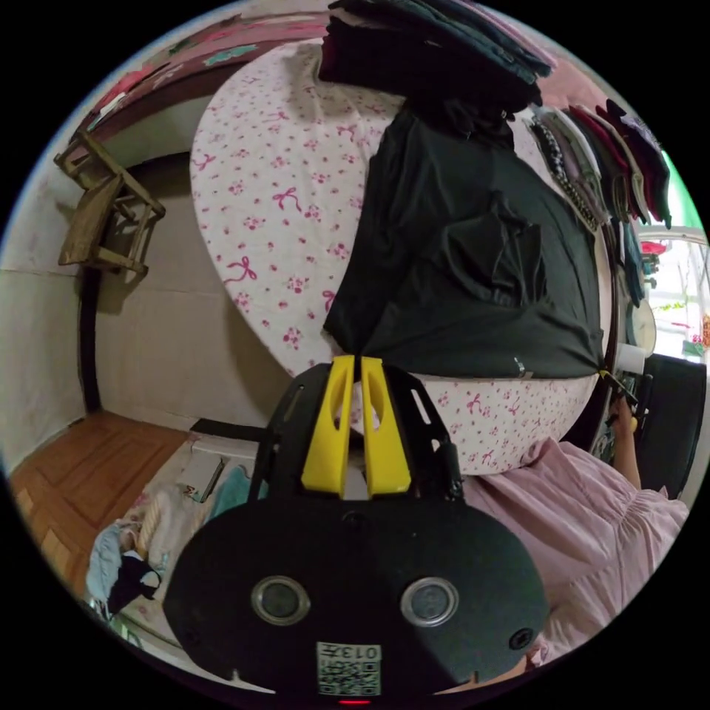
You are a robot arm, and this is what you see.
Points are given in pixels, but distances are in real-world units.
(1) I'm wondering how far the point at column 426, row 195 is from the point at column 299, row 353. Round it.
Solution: 25 cm
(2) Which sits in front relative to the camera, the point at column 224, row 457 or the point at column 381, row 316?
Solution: the point at column 381, row 316
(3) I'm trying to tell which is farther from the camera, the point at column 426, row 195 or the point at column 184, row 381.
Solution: the point at column 184, row 381
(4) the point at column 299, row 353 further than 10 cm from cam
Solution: yes
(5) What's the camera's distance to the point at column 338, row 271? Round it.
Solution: 21 cm
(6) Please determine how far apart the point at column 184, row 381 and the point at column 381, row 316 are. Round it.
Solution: 122 cm
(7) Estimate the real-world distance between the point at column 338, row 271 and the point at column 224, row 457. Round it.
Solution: 86 cm
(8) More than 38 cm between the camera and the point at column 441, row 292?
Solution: no
